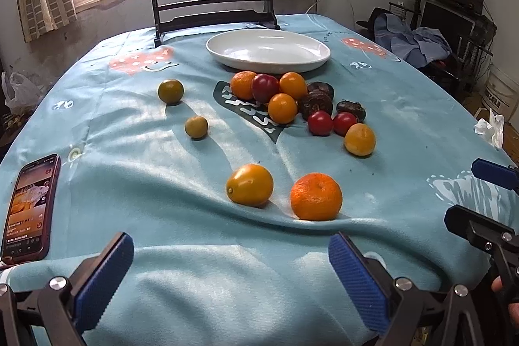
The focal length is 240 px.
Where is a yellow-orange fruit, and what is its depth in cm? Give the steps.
Position in the image: (249, 184)
Edge pixels: (227, 180), (273, 189)
Size in the image = sqrt((273 - 227)**2 + (189 - 180)**2) = 47 px
True size ~ 4.0 cm
Distance = focal length * true size / size in the image = 240 * 4.0 / 47 = 20.4 cm
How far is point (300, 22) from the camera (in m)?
0.71
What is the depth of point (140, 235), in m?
0.19
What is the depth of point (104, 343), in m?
0.11
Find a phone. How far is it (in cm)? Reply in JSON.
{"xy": [29, 206], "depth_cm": 20.8}
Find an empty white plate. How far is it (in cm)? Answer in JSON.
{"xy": [269, 50], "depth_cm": 48.6}
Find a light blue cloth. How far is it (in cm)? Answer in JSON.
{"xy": [160, 167], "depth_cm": 25.2}
